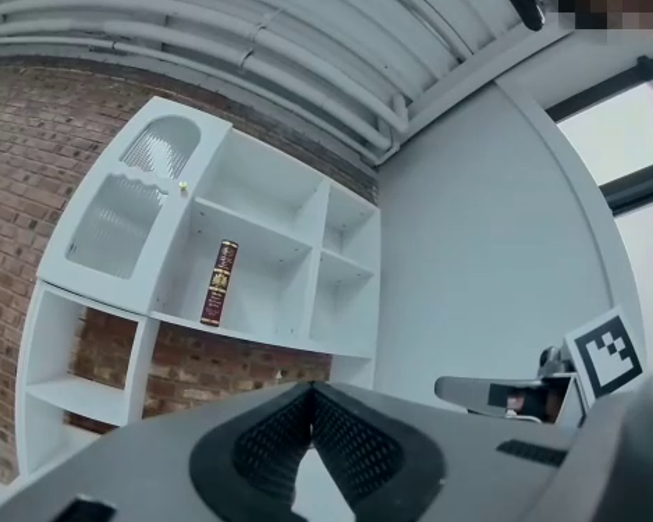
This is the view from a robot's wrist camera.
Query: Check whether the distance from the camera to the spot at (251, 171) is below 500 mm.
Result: No.
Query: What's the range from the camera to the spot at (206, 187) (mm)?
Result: Approximately 655 mm.
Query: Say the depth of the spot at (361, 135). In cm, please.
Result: Approximately 123.4 cm.
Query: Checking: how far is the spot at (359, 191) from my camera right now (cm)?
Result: Approximately 142.8 cm.
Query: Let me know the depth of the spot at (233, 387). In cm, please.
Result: Approximately 65.6 cm.
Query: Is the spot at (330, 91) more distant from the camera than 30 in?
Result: Yes.
